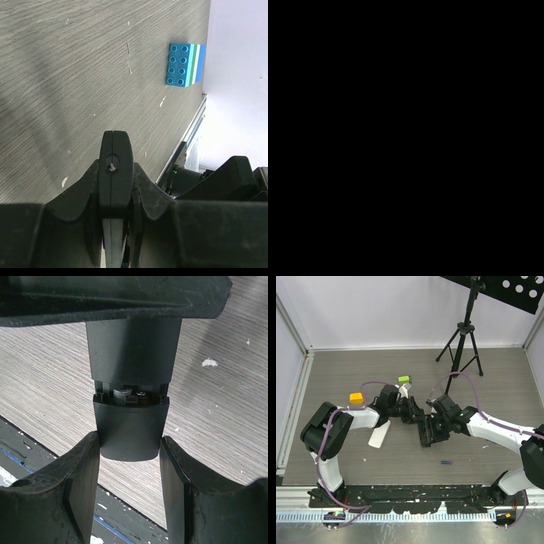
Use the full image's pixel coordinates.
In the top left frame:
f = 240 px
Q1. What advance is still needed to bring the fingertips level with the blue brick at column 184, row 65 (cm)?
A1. 23.1

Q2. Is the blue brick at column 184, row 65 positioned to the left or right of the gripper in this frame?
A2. right

